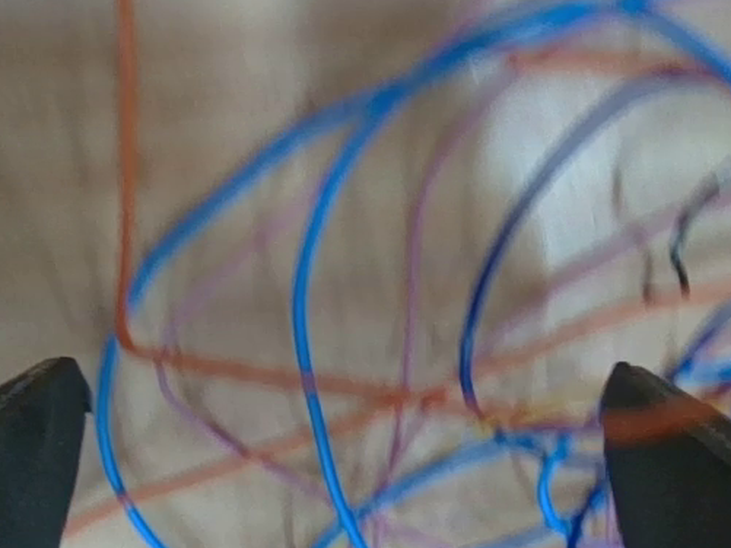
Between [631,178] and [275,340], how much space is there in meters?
0.067

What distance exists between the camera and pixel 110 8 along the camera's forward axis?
140 millimetres

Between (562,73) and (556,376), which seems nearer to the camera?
(562,73)

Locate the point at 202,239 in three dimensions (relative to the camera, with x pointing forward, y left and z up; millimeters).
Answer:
(155, 27, 6)

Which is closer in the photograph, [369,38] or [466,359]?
[369,38]

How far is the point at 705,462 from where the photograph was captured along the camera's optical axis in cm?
10.8

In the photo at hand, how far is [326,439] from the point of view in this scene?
0.173 meters

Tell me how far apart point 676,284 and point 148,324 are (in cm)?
9.4

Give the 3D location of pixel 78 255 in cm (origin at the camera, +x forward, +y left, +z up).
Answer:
(15.3, 4.7, 0.3)

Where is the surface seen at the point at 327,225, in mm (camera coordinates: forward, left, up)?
(158, 6, 8)

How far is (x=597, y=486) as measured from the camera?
0.612 feet

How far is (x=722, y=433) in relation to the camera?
0.112m

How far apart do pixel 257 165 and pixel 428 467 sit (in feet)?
0.219

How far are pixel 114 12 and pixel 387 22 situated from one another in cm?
4.1

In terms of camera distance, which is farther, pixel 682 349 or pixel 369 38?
pixel 682 349

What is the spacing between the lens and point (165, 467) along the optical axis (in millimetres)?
171

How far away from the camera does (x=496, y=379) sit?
0.174 metres

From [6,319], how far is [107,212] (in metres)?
0.025

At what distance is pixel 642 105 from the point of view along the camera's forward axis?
15.8cm

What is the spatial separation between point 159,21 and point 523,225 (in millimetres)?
69

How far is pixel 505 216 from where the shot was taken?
0.532 ft
